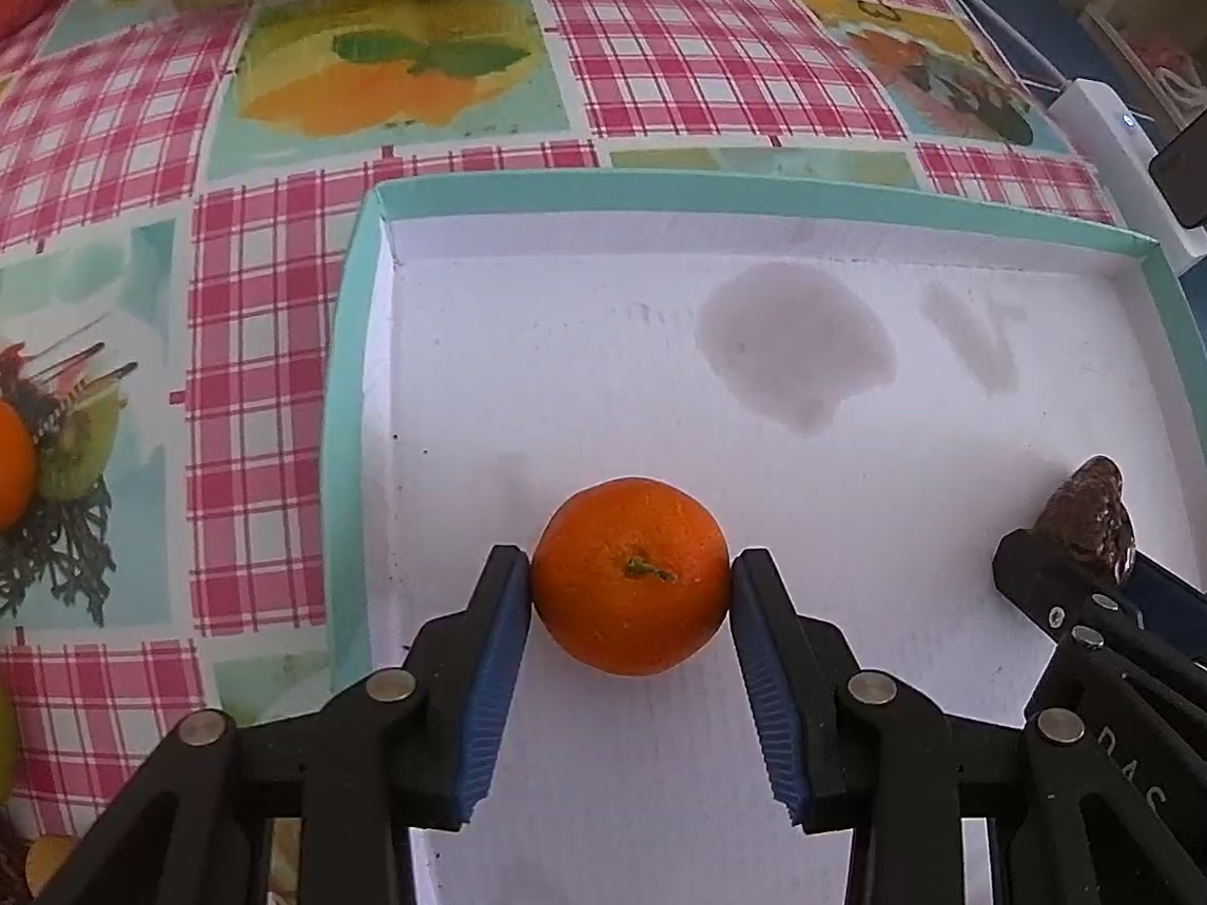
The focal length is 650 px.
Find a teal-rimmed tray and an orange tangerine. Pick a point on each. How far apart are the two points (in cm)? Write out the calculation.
Teal-rimmed tray: pixel (718, 194), depth ~ 16.0 cm
Orange tangerine: pixel (626, 604), depth ~ 11.1 cm
Offset in the image plane ~ 9.2 cm
Depth offset = 16.0 - 11.1 = 4.9 cm
Distance = sqrt(offset in the image plane**2 + depth offset**2) = sqrt(9.2**2 + 4.9**2) = 10.4 cm
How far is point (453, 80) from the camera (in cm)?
19.0
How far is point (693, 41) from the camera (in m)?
0.220
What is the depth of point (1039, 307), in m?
0.203
